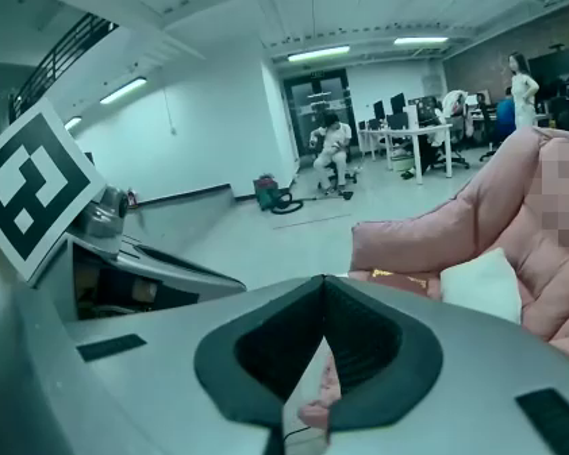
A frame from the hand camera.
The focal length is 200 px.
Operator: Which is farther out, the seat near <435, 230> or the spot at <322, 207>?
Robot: spot at <322, 207>
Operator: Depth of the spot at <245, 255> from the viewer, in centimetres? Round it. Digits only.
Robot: 199
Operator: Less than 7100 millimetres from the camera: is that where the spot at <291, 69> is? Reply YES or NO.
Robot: YES.
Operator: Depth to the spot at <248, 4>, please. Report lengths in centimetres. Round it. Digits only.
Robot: 169
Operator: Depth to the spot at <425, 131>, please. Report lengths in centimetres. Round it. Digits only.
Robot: 186
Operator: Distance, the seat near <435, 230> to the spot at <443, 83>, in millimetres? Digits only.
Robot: 5602
